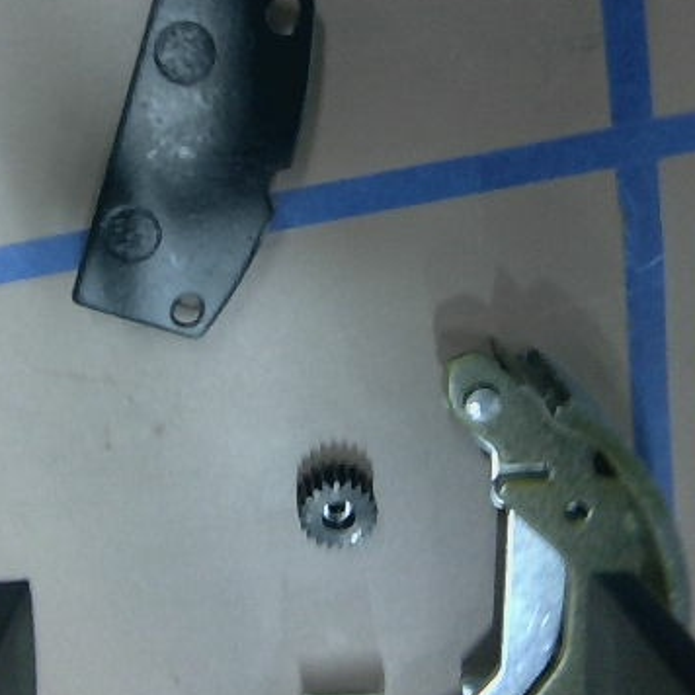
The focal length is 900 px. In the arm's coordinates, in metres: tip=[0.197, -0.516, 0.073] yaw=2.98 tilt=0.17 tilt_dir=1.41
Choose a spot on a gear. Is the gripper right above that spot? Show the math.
Gear: pixel (338, 512)
Where the gripper would land: (281, 394)
Error right in the picture: about 0.015 m
Error up in the picture: about -0.033 m
Picture right, in the arm's axes = (cos(yaw), sin(yaw)) = (cos(2.98), sin(2.98)) = (-0.987, 0.161)
Picture up, in the arm's axes = (-sin(yaw), cos(yaw)) = (-0.161, -0.987)
Move = error right * picture right + error up * picture up = 0.015 * (-0.987, 0.161) + (-0.033) * (-0.161, -0.987) = (-0.009, 0.035) m
Target = tip + move = (0.197, -0.516) + (-0.009, 0.035) = (0.188, -0.481) m
Distance to move = sqrt((-0.009)^2 + 0.035^2) = 0.036 m
Lined up (within 0.02 m)? 0.036 >= 0.02, so no
